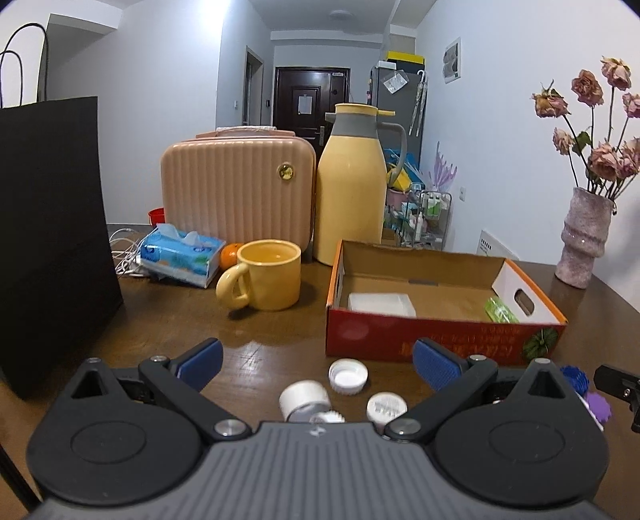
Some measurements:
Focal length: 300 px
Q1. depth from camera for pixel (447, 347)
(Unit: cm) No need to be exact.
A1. 32 cm

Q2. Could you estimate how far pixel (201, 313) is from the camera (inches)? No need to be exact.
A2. 16 in

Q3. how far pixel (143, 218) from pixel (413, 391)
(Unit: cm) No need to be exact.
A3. 323 cm

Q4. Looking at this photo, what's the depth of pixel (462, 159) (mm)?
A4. 1798 mm

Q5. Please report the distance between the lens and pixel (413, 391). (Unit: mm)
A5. 296 mm

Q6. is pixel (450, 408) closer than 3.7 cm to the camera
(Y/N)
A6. N

